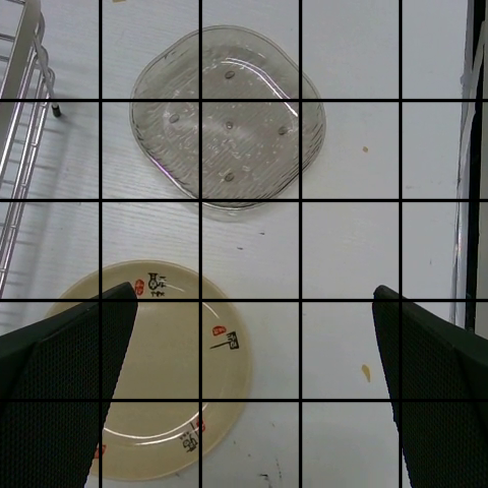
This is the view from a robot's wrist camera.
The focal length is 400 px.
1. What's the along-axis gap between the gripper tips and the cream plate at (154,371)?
roughly 34 millimeters
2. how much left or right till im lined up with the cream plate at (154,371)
81 millimeters left
